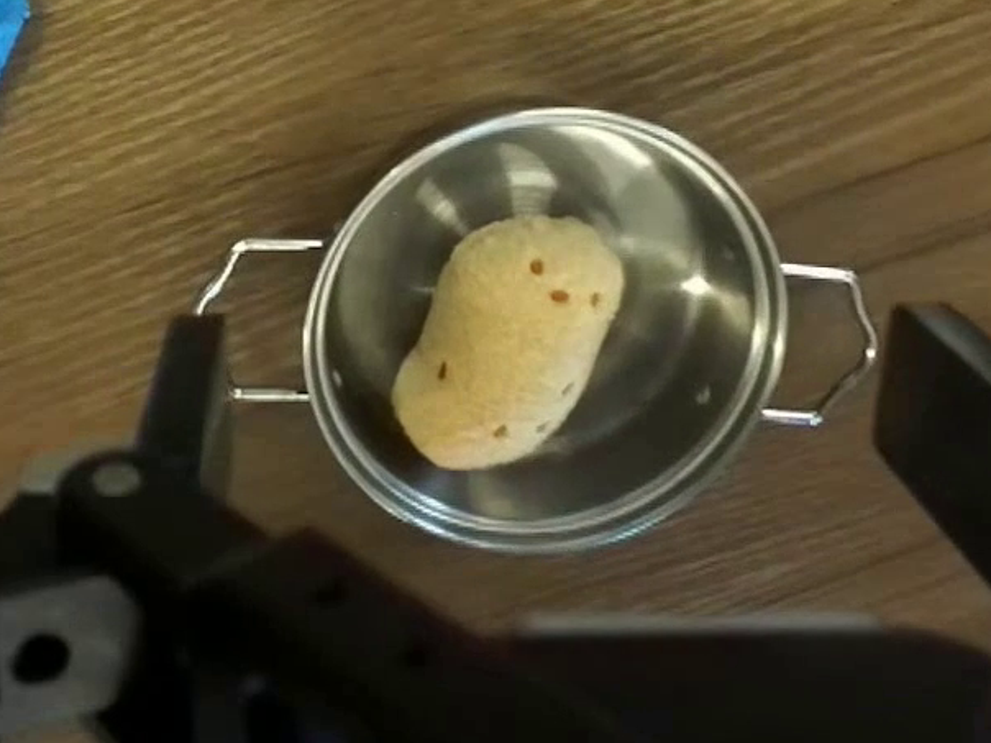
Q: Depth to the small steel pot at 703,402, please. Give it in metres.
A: 0.272 metres
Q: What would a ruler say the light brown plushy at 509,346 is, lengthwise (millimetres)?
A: 62 millimetres
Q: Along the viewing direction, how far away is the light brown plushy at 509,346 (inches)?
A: 10.2 inches
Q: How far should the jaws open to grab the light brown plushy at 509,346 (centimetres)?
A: 3.8 centimetres
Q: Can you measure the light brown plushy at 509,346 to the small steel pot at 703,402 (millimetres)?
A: 49 millimetres
